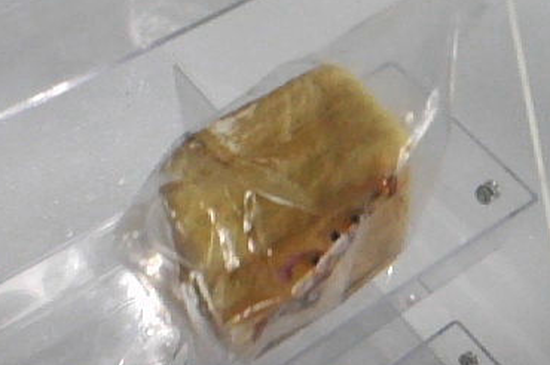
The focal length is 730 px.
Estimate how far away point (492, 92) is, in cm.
45.8
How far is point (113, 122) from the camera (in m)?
0.44
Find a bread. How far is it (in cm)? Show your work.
Pixel: (286, 199)
Edge pixels: (180, 268), (404, 131)
Apparent span = sqrt((404 - 180)**2 + (268 - 131)**2) = 263 px
Real span ~ 7.8 cm
Distance = focal length * real span / apparent span = 730 * 7.8 / 263 = 21.7 cm
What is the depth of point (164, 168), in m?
0.21
